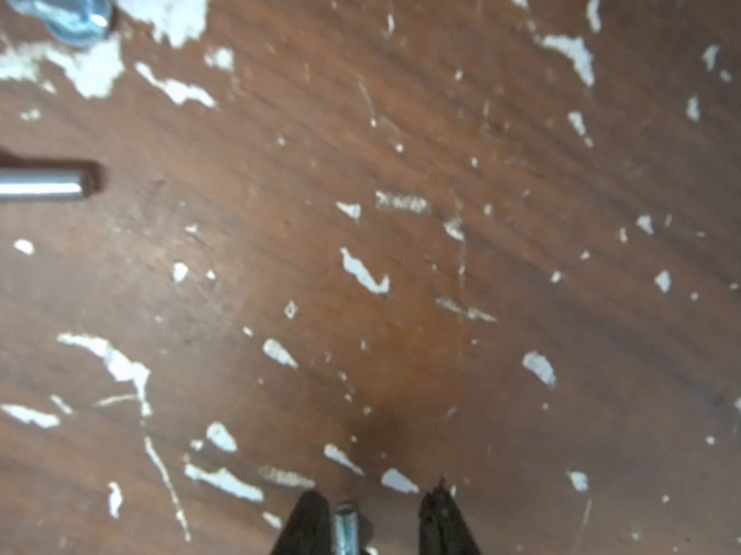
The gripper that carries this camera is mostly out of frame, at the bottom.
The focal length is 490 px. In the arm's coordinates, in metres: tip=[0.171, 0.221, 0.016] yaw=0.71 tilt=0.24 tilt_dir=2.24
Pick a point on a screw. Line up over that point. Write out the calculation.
Screw: at (67, 0)
Spot straight below the gripper: (372, 479)
Error right in the picture ≈ -0.051 m
Error up in the picture ≈ 0.088 m
Picture right, in the arm's axes = (cos(yaw), sin(yaw)) = (cos(0.71), sin(0.71)) = (0.758, 0.652)
Picture up, in the arm's axes = (-sin(yaw), cos(yaw)) = (-0.652, 0.758)
Move = error right × picture right + error up × picture up = -0.051 × (0.758, 0.652) + 0.088 × (-0.652, 0.758) = (-0.096, 0.033) m
New position = tip + move = (0.171, 0.221) + (-0.096, 0.033) = (0.075, 0.254) m
Distance to move = √((-0.096)² + 0.033²) = 0.102 m
Already lined up (within 0.02 m)? 0.102 ≥ 0.02, so no
